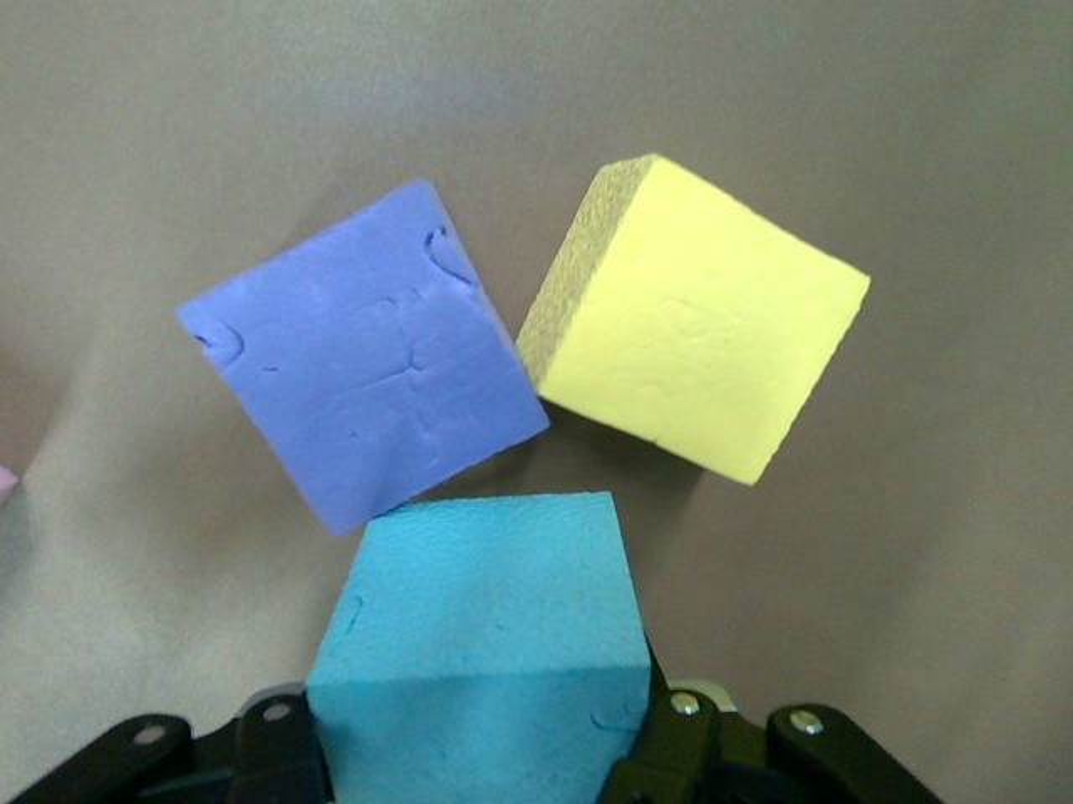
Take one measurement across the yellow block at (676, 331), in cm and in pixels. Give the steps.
Real size ~ 5.7 cm
Endpoints: (621, 429), (747, 208)
Size in pixels = sqrt((747 - 621)**2 + (429 - 208)**2) = 254 px
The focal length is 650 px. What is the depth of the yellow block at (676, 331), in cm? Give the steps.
Distance from the camera = focal length * real size / size in pixels = 650 * 5.7 / 254 = 14.6 cm
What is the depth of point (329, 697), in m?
0.108
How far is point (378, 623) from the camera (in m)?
0.120
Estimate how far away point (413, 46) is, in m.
0.176
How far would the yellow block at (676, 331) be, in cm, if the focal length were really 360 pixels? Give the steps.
Distance from the camera = focal length * real size / size in pixels = 360 * 5.7 / 254 = 8.1 cm
